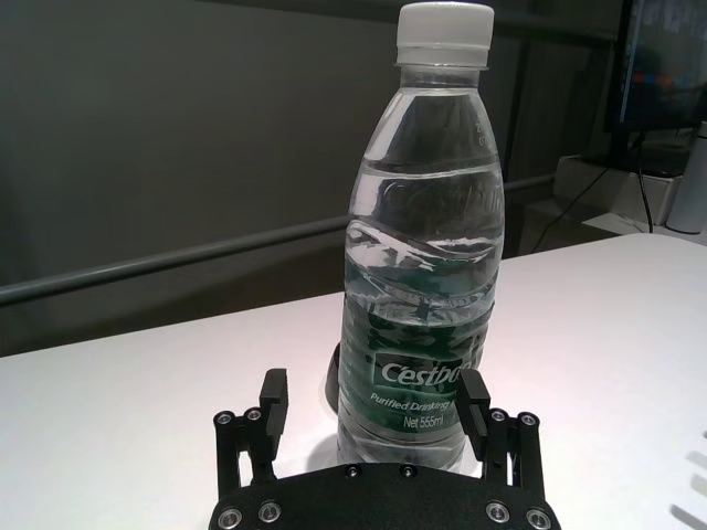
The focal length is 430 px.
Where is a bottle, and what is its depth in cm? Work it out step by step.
Position in the image: (426, 254)
Opposite edges: (348, 225), (502, 245)
Size in pixels = √((502 − 348)² + (245 − 225)²) = 155 px
True size ≈ 5.8 cm
Depth = focal length × true size ÷ size in pixels = 430 × 5.8 ÷ 155 = 16.1 cm
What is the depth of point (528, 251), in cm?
105.4
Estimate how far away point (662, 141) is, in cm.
107.1
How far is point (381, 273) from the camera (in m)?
0.15
